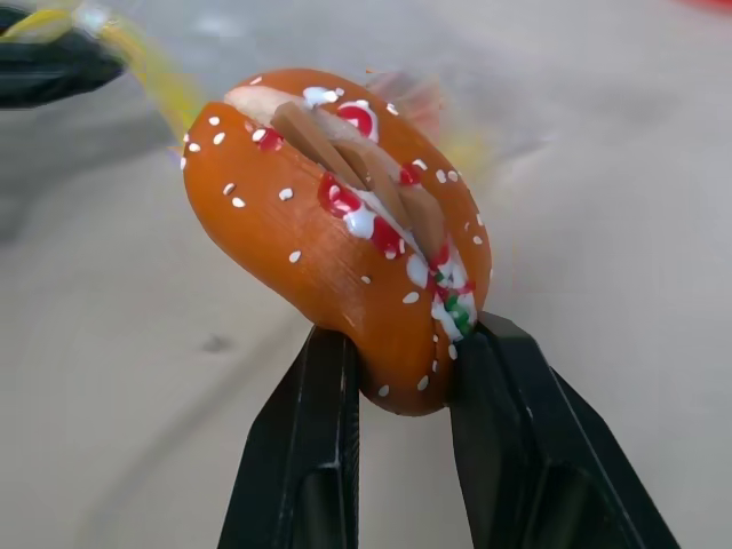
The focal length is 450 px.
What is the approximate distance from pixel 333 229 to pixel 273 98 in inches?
1.18

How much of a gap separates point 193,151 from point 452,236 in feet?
0.159

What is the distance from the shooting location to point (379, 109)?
0.085m

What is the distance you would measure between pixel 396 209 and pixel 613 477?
0.048 m

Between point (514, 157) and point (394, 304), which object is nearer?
point (394, 304)

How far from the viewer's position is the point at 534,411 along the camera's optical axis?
62mm

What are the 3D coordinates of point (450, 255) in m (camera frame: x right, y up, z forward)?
(0.015, 0.003, 0.075)

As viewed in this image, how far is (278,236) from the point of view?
0.234ft

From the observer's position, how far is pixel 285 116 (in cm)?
7.5

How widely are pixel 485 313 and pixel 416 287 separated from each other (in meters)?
0.019

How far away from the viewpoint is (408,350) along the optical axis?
0.072 metres

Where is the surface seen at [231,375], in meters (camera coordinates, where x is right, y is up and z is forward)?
(-0.048, -0.038, 0.165)

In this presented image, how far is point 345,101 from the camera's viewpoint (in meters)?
0.083

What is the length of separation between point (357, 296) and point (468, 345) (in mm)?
20

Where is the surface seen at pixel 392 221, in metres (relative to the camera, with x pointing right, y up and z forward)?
(0.005, 0.008, 0.071)

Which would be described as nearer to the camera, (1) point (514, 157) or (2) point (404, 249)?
(2) point (404, 249)

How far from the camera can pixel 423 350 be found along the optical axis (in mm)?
73

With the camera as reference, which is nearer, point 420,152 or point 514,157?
point 420,152

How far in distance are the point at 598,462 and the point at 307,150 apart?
2.47 inches

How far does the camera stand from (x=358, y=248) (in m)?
0.068

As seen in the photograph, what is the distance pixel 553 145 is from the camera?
21.9 cm
